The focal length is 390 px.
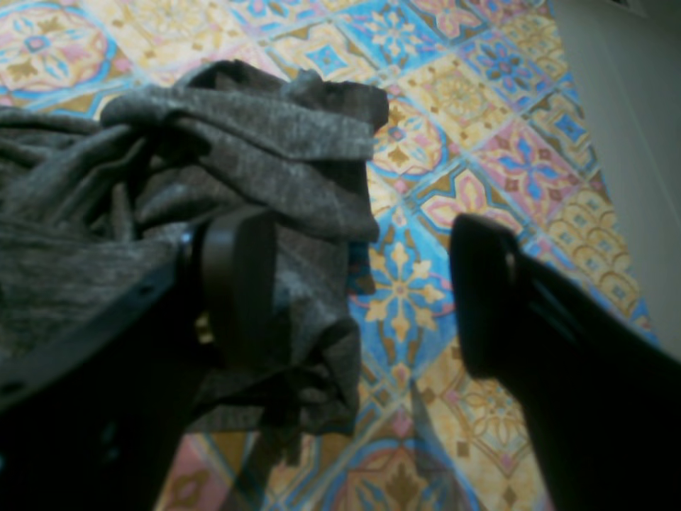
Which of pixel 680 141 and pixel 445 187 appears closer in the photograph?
pixel 445 187

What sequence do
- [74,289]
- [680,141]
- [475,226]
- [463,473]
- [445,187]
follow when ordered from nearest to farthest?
1. [475,226]
2. [74,289]
3. [463,473]
4. [445,187]
5. [680,141]

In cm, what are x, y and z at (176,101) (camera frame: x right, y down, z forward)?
(-7.2, -6.8, 17.4)

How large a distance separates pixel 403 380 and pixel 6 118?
0.245 metres

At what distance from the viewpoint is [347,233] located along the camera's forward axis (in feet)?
0.602

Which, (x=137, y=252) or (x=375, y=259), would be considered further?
(x=375, y=259)

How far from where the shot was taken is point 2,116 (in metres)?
0.194

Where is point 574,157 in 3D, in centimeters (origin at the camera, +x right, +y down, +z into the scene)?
(22.0, -9.1, 35.5)

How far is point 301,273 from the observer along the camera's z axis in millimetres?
156

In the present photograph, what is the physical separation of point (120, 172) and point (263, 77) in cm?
13.1

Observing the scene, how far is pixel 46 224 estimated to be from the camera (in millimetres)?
154

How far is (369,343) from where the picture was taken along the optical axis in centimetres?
22.7

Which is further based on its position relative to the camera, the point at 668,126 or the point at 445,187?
the point at 668,126

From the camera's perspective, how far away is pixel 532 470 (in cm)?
22.0

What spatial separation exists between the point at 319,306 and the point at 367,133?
9.3 centimetres

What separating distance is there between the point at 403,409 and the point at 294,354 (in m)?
0.098

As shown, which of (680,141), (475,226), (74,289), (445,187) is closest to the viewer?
(475,226)

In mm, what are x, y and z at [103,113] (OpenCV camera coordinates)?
(-107, -64, 179)

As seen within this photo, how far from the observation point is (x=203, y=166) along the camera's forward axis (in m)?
0.179

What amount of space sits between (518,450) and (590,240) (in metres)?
0.185

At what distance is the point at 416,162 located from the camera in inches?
11.77

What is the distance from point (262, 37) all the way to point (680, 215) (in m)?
0.418

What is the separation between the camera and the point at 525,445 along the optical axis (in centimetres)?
22.5
